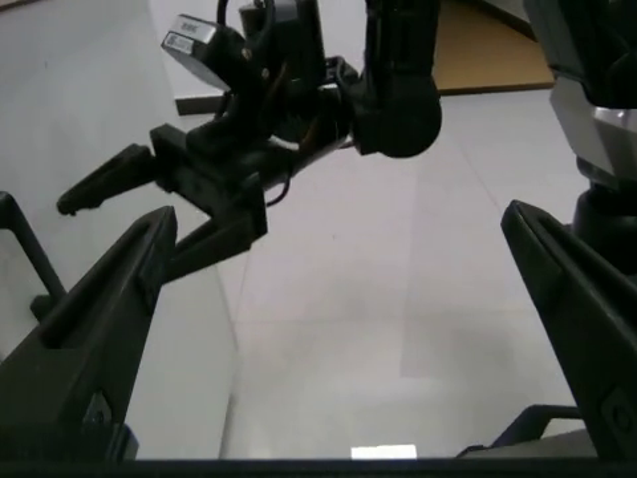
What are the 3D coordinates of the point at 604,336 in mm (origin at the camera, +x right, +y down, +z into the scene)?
(57, 19, 86)

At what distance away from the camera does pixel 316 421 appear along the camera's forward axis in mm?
825

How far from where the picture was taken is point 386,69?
34.1cm

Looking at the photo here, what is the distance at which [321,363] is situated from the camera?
91.4cm

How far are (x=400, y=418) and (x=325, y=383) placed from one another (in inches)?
6.34

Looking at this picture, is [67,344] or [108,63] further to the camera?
[108,63]

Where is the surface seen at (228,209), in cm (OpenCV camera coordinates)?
(-5.9, -1.9, 28.3)

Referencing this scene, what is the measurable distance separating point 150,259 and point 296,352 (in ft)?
2.84

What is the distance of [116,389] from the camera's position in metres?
0.09

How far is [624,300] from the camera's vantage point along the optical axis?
0.09 meters

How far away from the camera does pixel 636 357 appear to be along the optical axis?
7.8cm

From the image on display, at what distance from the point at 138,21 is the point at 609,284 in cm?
56.8

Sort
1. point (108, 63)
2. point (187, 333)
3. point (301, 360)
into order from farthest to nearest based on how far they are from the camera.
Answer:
point (301, 360) → point (187, 333) → point (108, 63)

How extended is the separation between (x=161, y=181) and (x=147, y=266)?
0.25 metres

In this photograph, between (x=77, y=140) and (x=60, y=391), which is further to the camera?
(x=77, y=140)

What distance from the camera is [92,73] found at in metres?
0.41

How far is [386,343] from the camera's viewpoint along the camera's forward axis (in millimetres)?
952

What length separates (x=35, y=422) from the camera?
65 millimetres

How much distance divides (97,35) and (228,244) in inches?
11.93

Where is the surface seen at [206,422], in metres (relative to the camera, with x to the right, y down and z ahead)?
(-0.172, 0.281, 0.650)

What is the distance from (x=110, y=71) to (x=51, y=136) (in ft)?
0.46

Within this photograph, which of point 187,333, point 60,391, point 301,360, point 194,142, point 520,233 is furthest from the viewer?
point 301,360
